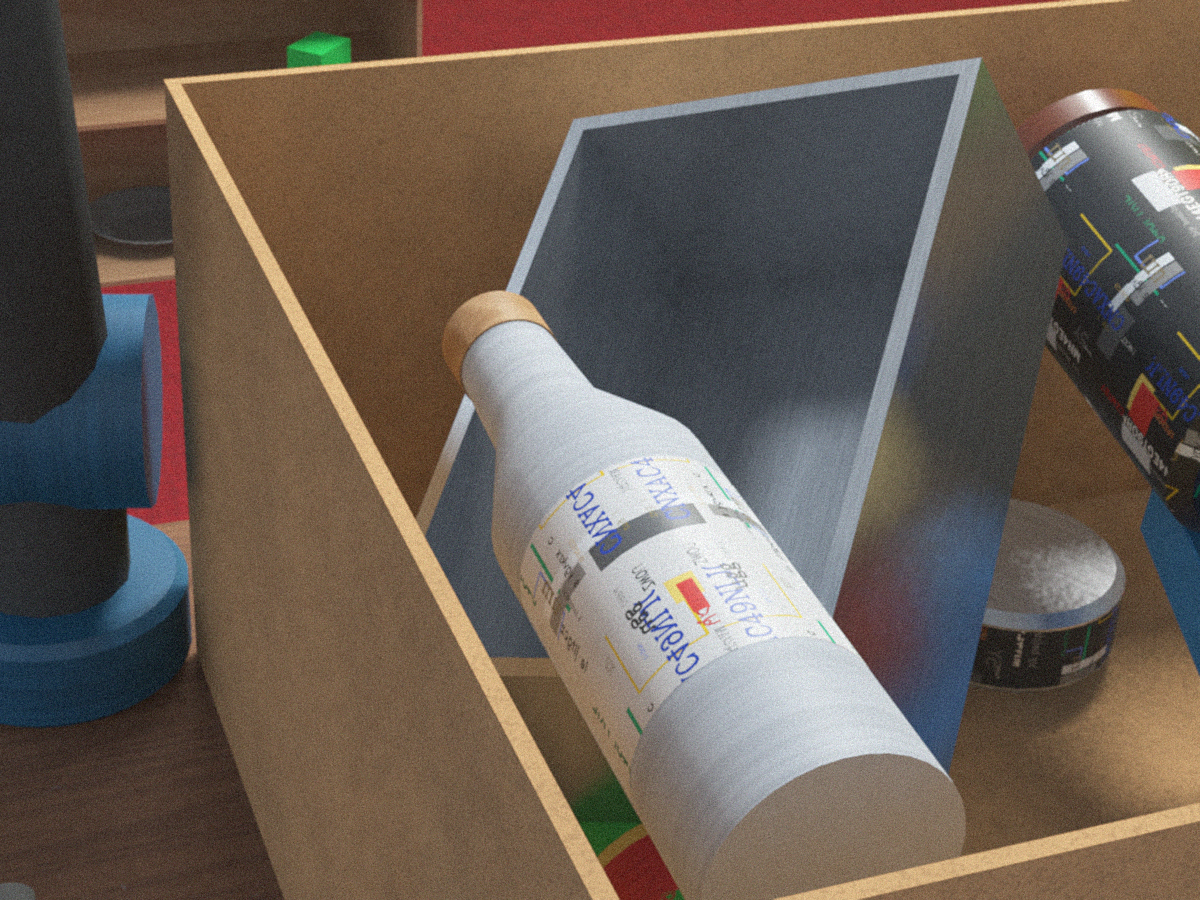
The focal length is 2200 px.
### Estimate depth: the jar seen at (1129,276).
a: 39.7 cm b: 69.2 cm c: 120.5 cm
b

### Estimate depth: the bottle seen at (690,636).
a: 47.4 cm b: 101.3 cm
a

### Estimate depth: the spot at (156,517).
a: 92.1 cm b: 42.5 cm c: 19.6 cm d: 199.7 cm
d

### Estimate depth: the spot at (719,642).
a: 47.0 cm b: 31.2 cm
a

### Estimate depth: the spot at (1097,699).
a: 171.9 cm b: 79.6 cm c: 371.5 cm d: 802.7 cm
b

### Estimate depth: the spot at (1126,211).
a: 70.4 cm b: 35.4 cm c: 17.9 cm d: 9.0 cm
a

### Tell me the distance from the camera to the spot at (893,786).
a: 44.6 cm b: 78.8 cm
a

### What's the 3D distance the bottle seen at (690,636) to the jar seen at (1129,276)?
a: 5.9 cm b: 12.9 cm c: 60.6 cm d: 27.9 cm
d

